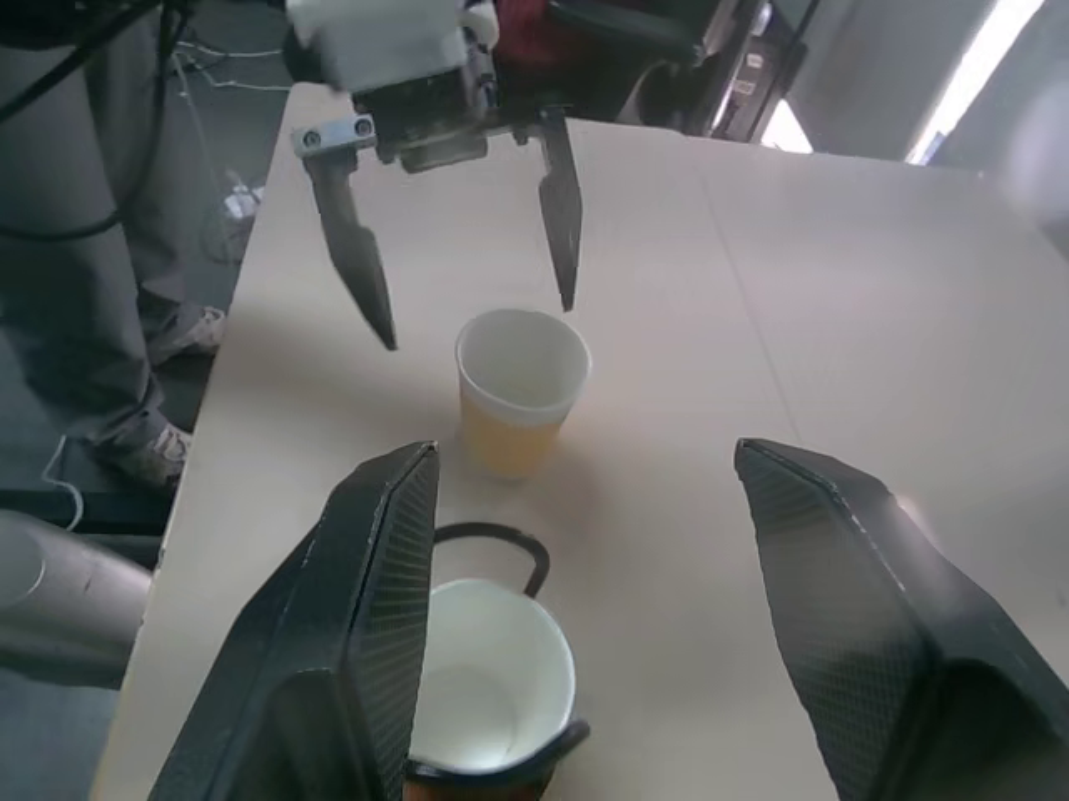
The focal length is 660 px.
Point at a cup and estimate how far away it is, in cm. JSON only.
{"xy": [521, 359], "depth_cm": 38.6}
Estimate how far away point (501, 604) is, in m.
0.268
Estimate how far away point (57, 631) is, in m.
0.404
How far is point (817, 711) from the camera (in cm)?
7.8
